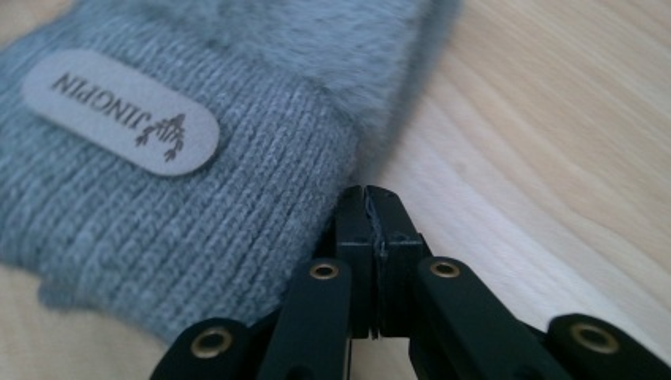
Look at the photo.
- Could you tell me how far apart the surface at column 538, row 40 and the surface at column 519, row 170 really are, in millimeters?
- Around 70mm, point to point.
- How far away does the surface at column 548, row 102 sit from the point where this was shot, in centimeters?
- 14.6cm.
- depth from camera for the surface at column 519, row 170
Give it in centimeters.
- 13.5cm from the camera.
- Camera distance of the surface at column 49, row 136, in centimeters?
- Roughly 8.9cm from the viewpoint.
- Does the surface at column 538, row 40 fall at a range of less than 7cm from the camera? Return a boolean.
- False
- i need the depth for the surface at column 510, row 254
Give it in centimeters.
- 12.2cm.
